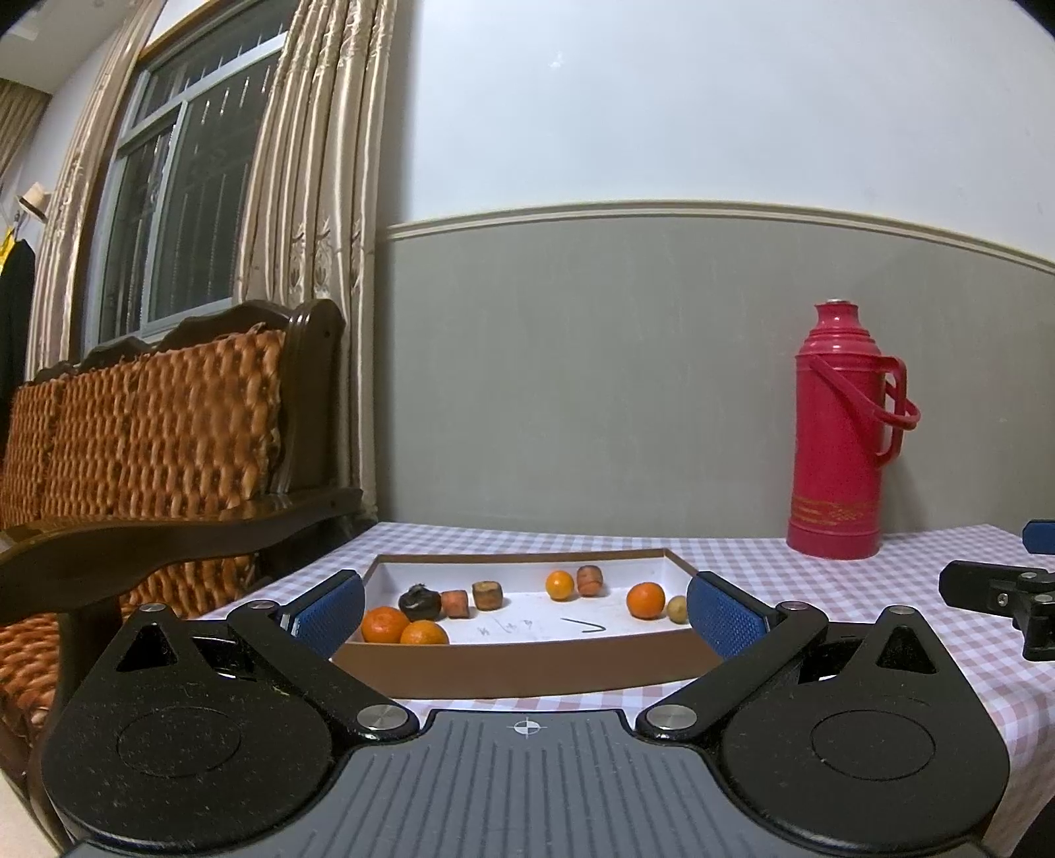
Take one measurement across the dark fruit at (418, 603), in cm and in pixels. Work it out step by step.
Actual size ≈ 4.3 cm
Edges: (398, 603), (442, 603)
Size in the image = 442 - 398 = 44 px
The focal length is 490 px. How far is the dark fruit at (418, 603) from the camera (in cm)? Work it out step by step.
Depth = focal length * actual size / size in the image = 490 * 4.3 / 44 = 47.9 cm
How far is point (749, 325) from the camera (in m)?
0.742
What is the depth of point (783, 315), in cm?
72.7
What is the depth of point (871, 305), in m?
0.683
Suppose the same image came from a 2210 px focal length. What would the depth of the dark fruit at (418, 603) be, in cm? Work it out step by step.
Depth = focal length * actual size / size in the image = 2210 * 4.3 / 44 = 216.0 cm
